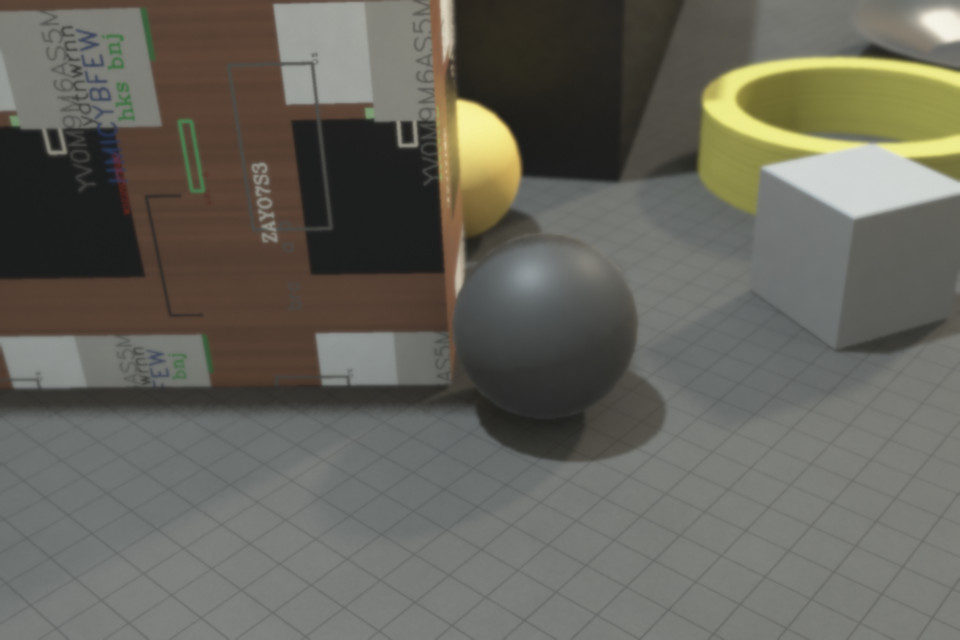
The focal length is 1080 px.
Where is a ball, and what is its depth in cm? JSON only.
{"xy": [545, 325], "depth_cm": 21.3}
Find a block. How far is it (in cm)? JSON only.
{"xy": [856, 243], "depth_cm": 24.4}
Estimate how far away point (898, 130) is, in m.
0.38
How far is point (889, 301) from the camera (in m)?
0.26
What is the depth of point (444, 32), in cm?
24.2
